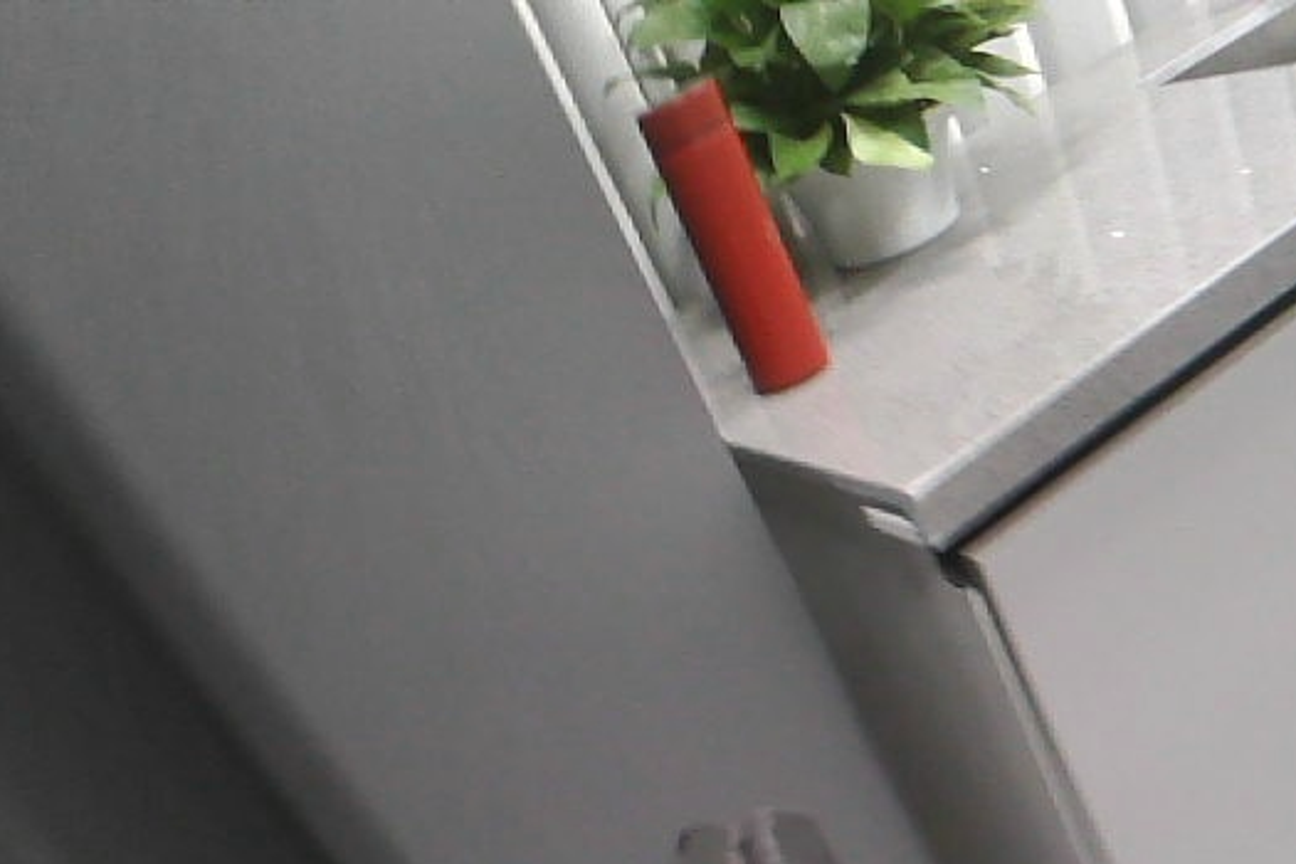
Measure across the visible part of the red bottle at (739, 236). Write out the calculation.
Actual span ≈ 6.4 cm
Opposite edges: (696, 256), (773, 222)
Span in the image = √((773 - 696)² + (256 - 222)²) = 84 px
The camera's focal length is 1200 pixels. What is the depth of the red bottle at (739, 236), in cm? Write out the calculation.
Distance from the camera = focal length · actual span / span in the image = 1200 · 6.4 / 84 = 91.4 cm
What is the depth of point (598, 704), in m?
0.629
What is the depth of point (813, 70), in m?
1.120
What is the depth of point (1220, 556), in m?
0.872
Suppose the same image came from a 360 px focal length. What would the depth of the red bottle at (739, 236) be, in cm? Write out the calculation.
Distance from the camera = focal length · actual span / span in the image = 360 · 6.4 / 84 = 27.4 cm
